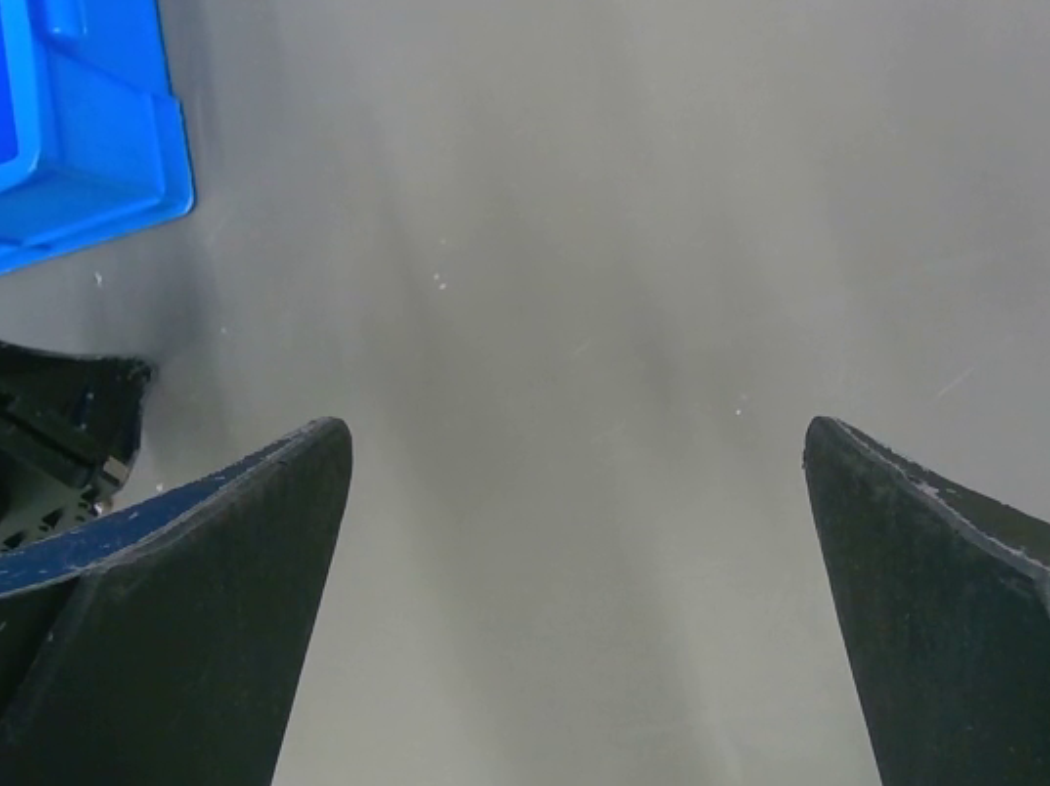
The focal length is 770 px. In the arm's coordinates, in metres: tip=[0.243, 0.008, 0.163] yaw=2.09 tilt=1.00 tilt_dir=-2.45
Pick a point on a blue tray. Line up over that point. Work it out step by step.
Blue tray: at (79, 161)
Going straight down, the gripper lands at: (684, 422)
Gap right in the image ~ -0.224 m
Gap up in the image ~ 0.099 m
Image right, in the arm's axes = (cos(yaw), sin(yaw)) = (cos(2.09), sin(2.09)) = (-0.496, 0.868)
Image up, in the arm's axes = (-sin(yaw), cos(yaw)) = (-0.868, -0.496)
Move = gap right * image right + gap up * image up = -0.224 * (-0.496, 0.868) + 0.099 * (-0.868, -0.496) = (0.025, -0.244) m
New position = tip + move = (0.243, 0.008) + (0.025, -0.244) = (0.268, -0.236) m
Length of the move = sqrt(0.025**2 + (-0.244)**2) = 0.245 m
Already lined up (within 0.02 m)? 0.245 >= 0.02, so no
